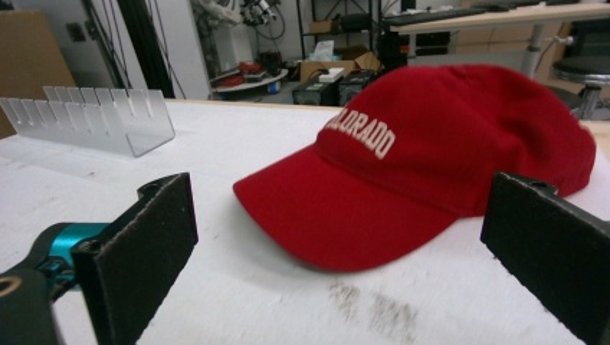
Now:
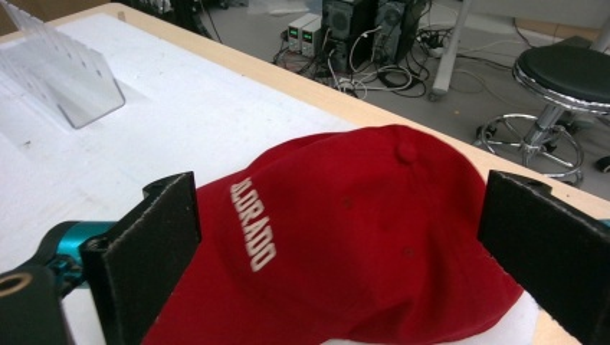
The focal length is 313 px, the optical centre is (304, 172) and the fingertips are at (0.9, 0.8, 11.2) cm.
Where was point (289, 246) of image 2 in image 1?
[406, 128]
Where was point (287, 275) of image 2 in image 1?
[411, 150]
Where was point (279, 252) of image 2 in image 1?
[399, 135]
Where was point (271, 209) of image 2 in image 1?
[376, 113]
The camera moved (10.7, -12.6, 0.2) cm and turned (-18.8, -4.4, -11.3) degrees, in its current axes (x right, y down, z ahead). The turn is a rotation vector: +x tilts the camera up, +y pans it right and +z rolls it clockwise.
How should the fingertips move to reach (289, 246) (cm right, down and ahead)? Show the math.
Same point in image 1: (406, 128)
Lens distortion: small
Without the rotation = (406, 128) rotated by (18.8, 4.4, 11.3) degrees = (464, 39)
Shift in y = 39 - 246 = -207 px
Pixels from centre = 39 - 172 = -133 px
Depth = (focal length * move down - pixels from centre * move ahead) / shift = (313 * (-12.6) - (-133) * 0.2) / (-207) = (-3943.8 - (-26.6)) / (-207) = -3917.2 / (-207) = 18.9 cm
Right of the camera = (x - centre x) * depth / focal length = (289 - 304) * 18.9 / 313 = -0.9 cm
Down from the camera = (y - centre y) * depth / focal length = (246 - 172) * 18.9 / 313 = 4.5 cm
From the fingertips = (right, down, depth) - fingertips = (-0.9, 4.5, 18.9) - (0.9, 0.8, 11.2) = (-1.8, 3.7, 7.7) cm
Between the fingers? no
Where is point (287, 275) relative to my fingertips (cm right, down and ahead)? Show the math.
Same point in image 1: (411, 150)
Lens distortion: small
Without the rotation = (411, 150) rotated by (18.8, 4.4, 11.3) degrees = (461, 66)
Shift in y = 66 - 275 = -209 px
Pixels from centre = 66 - 172 = -106 px
Depth = (focal length * move down - pixels from centre * move ahead) / shift = (313 * (-12.6) - (-106) * 0.2) / (-209) = (-3943.8 - (-21.2)) / (-209) = -3922.6 / (-209) = 18.8 cm
Right of the camera = (x - centre x) * depth / focal length = (287 - 304) * 18.8 / 313 = -1.0 cm
Down from the camera = (y - centre y) * depth / focal length = (275 - 172) * 18.8 / 313 = 6.2 cm
From the fingertips = (right, down, depth) - fingertips = (-1.0, 6.2, 18.8) - (0.9, 0.8, 11.2) = (-1.9, 5.4, 7.6) cm
Between the fingers? no
